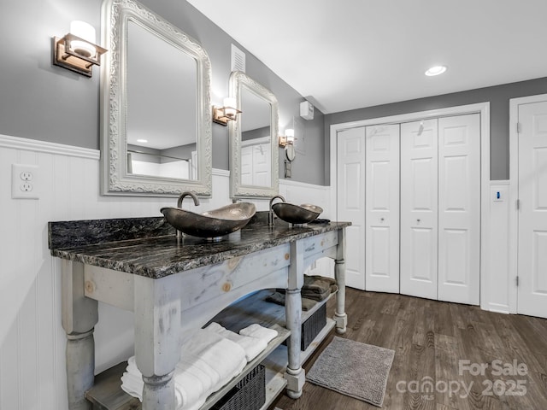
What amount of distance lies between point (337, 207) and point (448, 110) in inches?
63.5

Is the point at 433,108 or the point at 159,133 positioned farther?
the point at 433,108

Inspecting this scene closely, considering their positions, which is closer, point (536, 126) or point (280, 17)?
point (280, 17)

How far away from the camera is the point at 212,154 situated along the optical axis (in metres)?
1.71

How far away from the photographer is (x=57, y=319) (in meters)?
1.03

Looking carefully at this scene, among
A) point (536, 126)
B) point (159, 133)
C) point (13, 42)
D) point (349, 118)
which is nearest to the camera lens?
point (13, 42)

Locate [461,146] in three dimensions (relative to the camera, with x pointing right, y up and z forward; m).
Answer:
(2.02, 0.63, 2.87)

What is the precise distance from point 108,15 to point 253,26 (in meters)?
0.94

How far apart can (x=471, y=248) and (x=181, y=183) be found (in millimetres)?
3005

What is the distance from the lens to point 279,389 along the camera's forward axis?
4.65 ft

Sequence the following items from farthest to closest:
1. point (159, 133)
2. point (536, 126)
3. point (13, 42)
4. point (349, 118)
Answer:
point (349, 118) > point (536, 126) > point (159, 133) > point (13, 42)

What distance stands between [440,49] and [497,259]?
2088 mm

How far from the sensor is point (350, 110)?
3.39 meters

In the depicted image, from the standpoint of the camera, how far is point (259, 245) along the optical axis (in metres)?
1.10

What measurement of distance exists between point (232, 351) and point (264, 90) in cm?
190

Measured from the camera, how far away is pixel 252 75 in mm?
2111

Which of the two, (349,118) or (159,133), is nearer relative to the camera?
(159,133)

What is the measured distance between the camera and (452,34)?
1909 millimetres

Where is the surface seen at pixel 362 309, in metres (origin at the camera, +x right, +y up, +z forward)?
(0.92, -1.08, 2.74)

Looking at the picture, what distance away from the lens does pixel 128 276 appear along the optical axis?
84cm

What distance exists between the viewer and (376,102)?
314 centimetres

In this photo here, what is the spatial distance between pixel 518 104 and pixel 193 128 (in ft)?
10.1

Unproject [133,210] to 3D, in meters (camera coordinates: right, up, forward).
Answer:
(-0.67, -0.03, 1.28)
